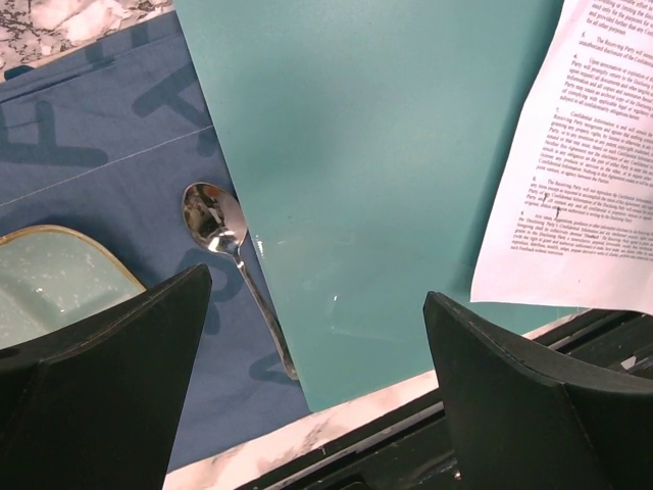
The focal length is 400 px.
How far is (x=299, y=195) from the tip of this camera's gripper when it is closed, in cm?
12.6

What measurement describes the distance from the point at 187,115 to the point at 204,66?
0.029 metres

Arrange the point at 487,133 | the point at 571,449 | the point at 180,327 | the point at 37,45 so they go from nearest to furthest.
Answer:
the point at 571,449, the point at 180,327, the point at 37,45, the point at 487,133

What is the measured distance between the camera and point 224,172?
24.7 centimetres

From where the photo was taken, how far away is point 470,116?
272 millimetres

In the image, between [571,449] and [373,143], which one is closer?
[571,449]

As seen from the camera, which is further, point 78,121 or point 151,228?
point 151,228

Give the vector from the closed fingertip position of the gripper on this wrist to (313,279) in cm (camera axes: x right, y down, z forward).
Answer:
(-0.5, 0.2, 13.6)

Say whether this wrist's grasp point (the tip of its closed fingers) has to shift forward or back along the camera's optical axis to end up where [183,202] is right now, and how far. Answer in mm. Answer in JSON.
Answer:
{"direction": "forward", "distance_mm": 89}

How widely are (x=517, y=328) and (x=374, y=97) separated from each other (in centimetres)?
23.4

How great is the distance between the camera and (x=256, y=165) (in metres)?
0.248

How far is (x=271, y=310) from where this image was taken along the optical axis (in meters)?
0.289

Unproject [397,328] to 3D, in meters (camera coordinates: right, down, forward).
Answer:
(0.054, 0.062, 0.318)

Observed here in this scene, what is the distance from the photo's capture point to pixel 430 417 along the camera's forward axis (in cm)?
37.2

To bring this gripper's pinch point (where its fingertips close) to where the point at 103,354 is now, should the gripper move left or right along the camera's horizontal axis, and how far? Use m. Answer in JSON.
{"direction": "left", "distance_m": 0.042}

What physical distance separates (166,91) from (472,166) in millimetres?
206

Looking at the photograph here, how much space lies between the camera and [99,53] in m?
0.213

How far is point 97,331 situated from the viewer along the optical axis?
93 millimetres

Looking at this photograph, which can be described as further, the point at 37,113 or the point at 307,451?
the point at 307,451

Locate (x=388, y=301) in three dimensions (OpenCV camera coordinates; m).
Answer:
(0.045, 0.040, 0.309)

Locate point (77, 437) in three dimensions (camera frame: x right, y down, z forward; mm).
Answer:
(-48, 36, 76)

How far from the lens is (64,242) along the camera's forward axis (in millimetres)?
221

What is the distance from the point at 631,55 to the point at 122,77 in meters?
0.328

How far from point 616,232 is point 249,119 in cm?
30.3

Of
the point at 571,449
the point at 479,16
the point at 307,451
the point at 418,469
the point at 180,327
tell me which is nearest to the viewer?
the point at 571,449

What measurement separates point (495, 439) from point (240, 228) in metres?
0.203

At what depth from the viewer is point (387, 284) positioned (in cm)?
30.3
